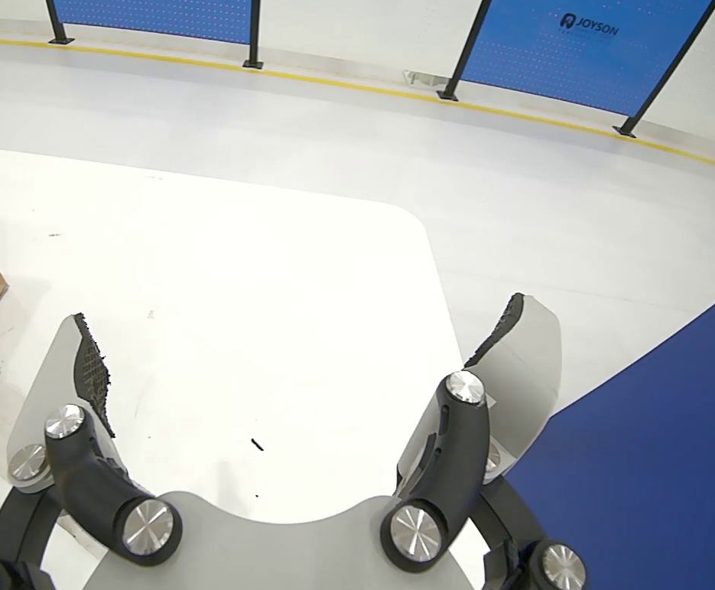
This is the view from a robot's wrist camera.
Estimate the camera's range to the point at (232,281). 0.37 meters
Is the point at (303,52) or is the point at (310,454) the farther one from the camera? the point at (303,52)
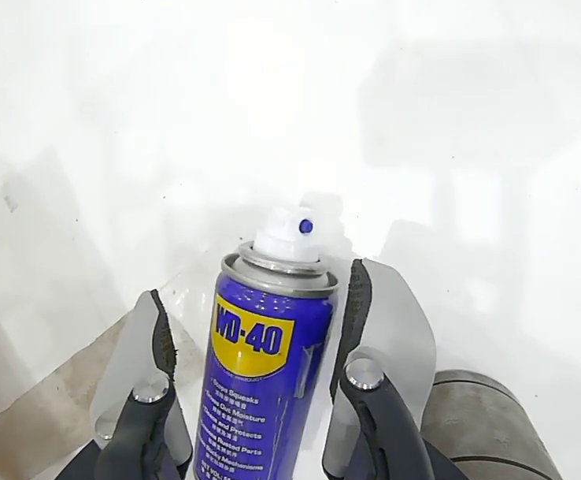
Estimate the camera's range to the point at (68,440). 0.21 meters
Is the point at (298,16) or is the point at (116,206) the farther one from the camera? the point at (116,206)
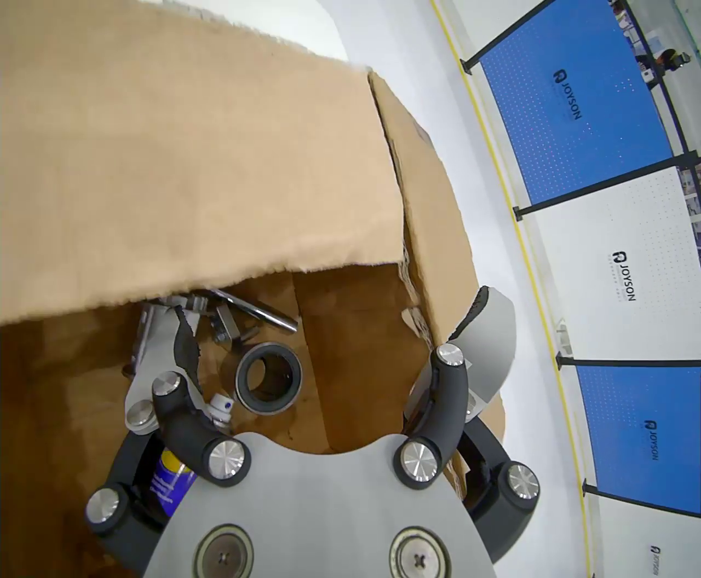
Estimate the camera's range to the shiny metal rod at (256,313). 0.25 meters
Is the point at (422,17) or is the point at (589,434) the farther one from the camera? the point at (589,434)
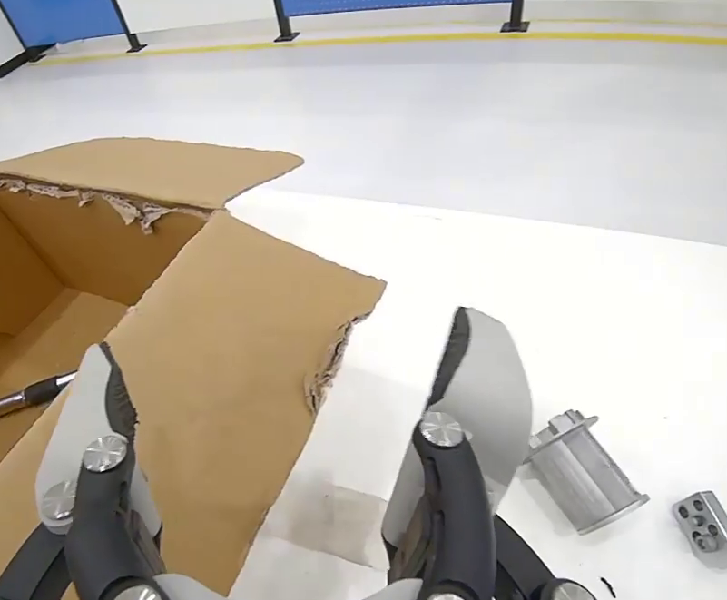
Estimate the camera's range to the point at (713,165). 1.58 meters
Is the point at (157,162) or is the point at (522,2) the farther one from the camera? the point at (522,2)
